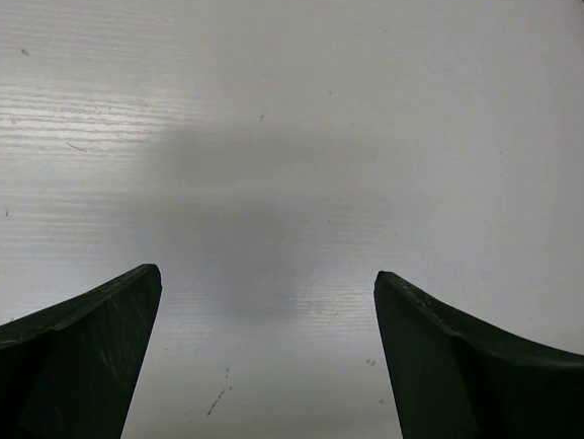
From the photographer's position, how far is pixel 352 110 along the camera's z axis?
11.07 inches

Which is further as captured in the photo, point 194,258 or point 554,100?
point 554,100

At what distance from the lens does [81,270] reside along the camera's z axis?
0.246 meters

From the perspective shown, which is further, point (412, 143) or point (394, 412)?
point (394, 412)

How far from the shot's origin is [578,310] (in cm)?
38.5

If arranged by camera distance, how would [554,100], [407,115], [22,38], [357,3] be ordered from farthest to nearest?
[554,100]
[407,115]
[357,3]
[22,38]

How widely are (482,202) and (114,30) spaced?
292 millimetres

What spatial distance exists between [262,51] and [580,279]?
0.356 metres

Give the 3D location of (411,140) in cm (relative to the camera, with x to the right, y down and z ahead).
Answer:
(8.9, -5.8, 29.9)

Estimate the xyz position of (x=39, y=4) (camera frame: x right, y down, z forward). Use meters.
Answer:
(-0.139, -0.118, 0.216)

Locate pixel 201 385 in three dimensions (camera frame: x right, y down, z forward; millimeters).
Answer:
(-66, 121, 283)

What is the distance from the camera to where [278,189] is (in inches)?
10.83

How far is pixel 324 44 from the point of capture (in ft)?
0.876

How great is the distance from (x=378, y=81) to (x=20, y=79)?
223 mm

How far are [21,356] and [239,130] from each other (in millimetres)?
208

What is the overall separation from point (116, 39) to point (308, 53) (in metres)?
0.118

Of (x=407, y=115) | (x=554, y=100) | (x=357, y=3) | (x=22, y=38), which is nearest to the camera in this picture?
(x=22, y=38)

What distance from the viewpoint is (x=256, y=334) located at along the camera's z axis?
0.289m

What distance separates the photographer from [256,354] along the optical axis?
29.2 cm

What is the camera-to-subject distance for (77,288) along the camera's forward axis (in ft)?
0.810

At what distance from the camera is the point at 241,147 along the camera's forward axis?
0.862ft

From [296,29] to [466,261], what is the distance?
225 mm

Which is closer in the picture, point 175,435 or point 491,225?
point 175,435
